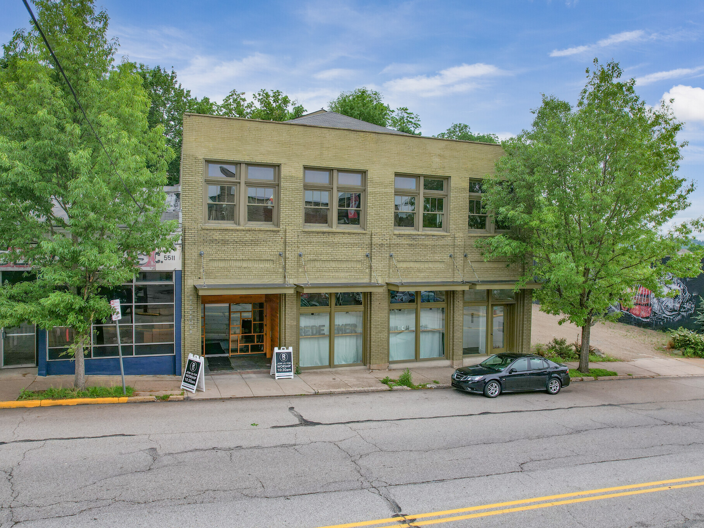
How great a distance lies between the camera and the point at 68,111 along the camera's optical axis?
1203 cm

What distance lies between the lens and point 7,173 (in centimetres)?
1112

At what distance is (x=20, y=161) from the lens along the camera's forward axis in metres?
11.5

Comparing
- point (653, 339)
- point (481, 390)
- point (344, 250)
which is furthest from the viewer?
point (653, 339)

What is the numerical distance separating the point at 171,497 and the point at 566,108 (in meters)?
17.3

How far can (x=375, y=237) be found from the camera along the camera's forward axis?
17.3m

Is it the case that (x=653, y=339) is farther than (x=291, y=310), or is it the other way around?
(x=653, y=339)

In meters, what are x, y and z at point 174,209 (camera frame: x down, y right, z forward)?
(-2.24, -7.23, 20.67)

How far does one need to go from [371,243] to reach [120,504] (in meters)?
11.7

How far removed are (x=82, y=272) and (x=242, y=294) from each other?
446 centimetres

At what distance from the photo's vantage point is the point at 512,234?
18.5 m

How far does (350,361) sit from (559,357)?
858 centimetres

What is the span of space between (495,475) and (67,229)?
10.8 meters

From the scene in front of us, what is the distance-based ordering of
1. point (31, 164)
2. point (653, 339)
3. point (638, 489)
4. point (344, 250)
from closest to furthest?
point (638, 489), point (31, 164), point (344, 250), point (653, 339)

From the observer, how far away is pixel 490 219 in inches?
738

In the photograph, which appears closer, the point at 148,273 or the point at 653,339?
the point at 148,273

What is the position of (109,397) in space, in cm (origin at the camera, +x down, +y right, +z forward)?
(330, -602, 1261)

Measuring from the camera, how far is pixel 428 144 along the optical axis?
58.5ft

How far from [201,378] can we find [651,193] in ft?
46.8

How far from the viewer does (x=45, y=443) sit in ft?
30.6

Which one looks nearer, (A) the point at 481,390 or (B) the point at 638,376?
(A) the point at 481,390

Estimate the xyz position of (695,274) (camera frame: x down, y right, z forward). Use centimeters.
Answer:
(33, 1076, 1553)

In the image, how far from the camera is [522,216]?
16.2 meters
